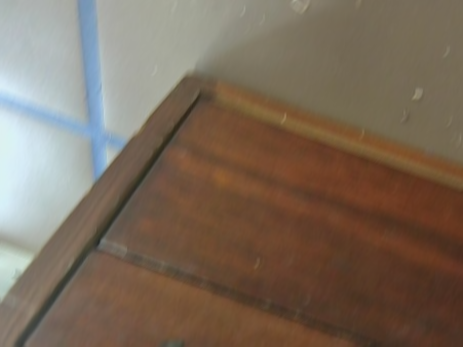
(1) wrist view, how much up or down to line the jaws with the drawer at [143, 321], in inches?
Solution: up: 0.3 in
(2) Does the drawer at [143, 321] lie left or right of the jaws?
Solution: left
